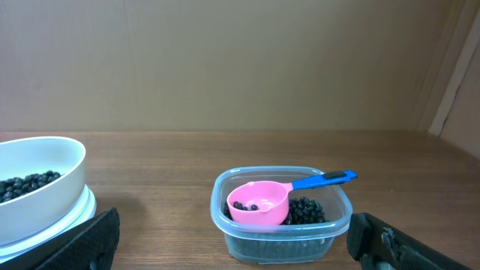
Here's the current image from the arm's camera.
### Can you tell me the distance from the gripper's fingers to the scoop, in cm? Roughly is fine.
22 centimeters

### How far in front of the tool tip does the white scale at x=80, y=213 sit along the gripper's axis, ignoring sideways offset, in cm? Roughly is fine.
17 centimeters

### How far is the bowl at x=35, y=154 from where the fingertips are, in cm? Roughly is fine.
39 centimeters

### Please say if the white scale is on the left or right of the tool.
left

